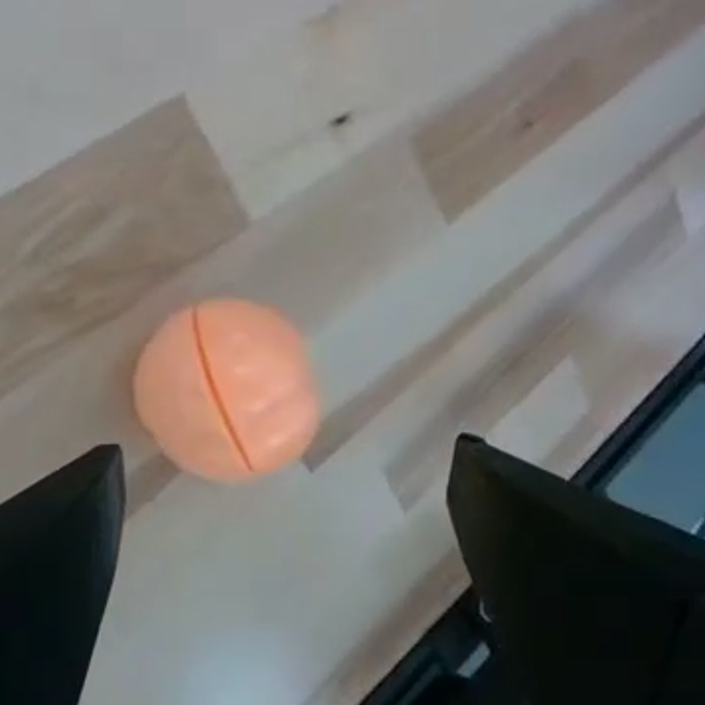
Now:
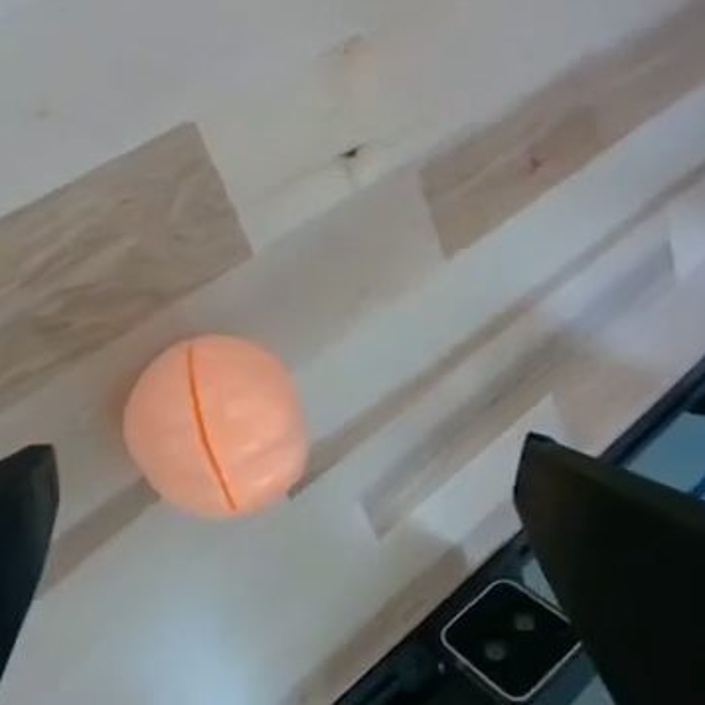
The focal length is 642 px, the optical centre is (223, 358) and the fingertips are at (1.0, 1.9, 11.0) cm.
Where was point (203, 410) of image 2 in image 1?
[212, 369]
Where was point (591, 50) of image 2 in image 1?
[577, 5]
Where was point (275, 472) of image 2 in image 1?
[287, 431]
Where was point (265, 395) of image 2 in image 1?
[272, 352]
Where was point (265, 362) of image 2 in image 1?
[272, 321]
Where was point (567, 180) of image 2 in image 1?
[563, 138]
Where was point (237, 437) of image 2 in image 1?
[247, 394]
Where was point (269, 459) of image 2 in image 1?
[280, 416]
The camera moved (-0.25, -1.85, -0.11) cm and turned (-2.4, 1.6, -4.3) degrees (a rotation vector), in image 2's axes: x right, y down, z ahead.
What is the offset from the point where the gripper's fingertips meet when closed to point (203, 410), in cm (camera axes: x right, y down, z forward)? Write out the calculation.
Same point in image 1: (212, 369)
Lens distortion: small
Without the rotation = (212, 369) rotated by (2.4, -1.6, 4.3) degrees = (194, 341)
Disparity in y = 341 - 410 = -69 px
Pixels from centre = 341 - 358 = -17 px
Depth = (focal length * move down - pixels from centre * move ahead) / disparity = (642 * (-1.85) - (-17) * (-0.11)) / (-69) = (-1187.7 - 1.87) / (-69) = -1189.57 / (-69) = 17.2 cm
Right of the camera = (x - centre x) * depth / focal length = (203 - 223) * 17.2 / 642 = -0.5 cm
Down from the camera = (y - centre y) * depth / focal length = (410 - 358) * 17.2 / 642 = 1.4 cm
Offset = (right, down, depth) - fingertips = (-0.5, 1.4, 17.2) - (1.0, 1.9, 11.0) = (-1.5, -0.5, 6.2) cm
Would closing now pinch that exact spot? no
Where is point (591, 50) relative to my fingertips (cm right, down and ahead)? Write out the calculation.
Same point in image 1: (577, 5)
Lens distortion: small
Without the rotation = (577, 5) rotated by (2.4, -1.6, 4.3) degrees = (588, 2)
Disparity in y = 2 - 50 = -48 px
Pixels from centre = 2 - 358 = -356 px
Depth = (focal length * move down - pixels from centre * move ahead) / disparity = (642 * (-1.85) - (-356) * (-0.11)) / (-48) = (-1187.7 - 39.16) / (-48) = -1226.86 / (-48) = 25.6 cm
Right of the camera ~ 14.9 cm
Down from the camera ~ -12.4 cm
Offset = (right, down, depth) - fingertips = (14.9, -12.4, 25.6) - (1.0, 1.9, 11.0) = (13.9, -14.3, 14.6) cm
Would closing now pinch that exact spot? no
